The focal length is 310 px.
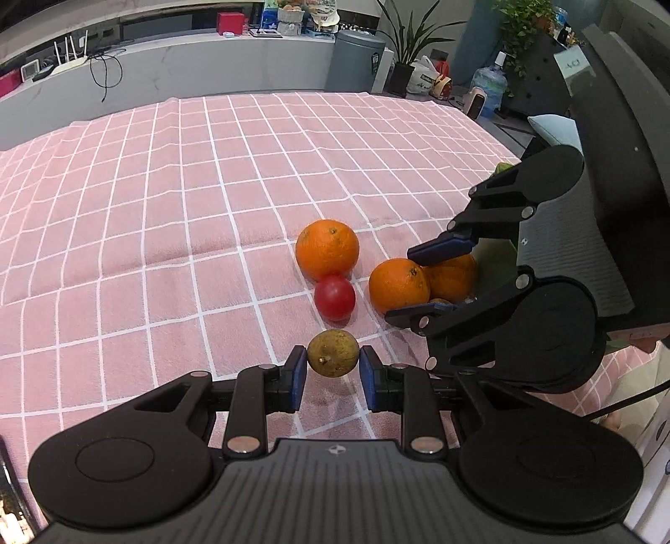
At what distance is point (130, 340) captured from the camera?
170 mm

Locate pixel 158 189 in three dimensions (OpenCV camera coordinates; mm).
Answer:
(-170, -86, 257)

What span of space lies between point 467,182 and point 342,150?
0.173 meters

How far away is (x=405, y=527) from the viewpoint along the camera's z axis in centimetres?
3.5

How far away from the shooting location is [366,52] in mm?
1197

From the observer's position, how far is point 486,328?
0.449 feet

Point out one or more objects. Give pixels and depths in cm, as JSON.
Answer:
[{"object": "small brownish-green fruit", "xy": [333, 352], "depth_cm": 15.0}, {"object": "pink checked tablecloth", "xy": [168, 209], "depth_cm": 24.4}]

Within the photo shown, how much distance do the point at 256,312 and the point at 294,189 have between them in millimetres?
139

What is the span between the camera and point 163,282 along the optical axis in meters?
0.201

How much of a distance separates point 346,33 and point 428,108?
3.439 ft

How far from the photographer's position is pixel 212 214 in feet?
0.820

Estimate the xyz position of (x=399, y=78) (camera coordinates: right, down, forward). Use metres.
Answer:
(0.409, -1.285, 1.670)

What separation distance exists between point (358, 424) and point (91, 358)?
7.07 inches

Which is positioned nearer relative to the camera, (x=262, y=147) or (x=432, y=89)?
(x=262, y=147)

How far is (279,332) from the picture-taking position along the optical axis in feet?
0.658

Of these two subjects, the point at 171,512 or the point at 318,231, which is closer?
the point at 171,512

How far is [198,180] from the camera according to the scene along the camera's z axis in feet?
0.900

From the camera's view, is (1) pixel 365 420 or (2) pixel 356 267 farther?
(2) pixel 356 267
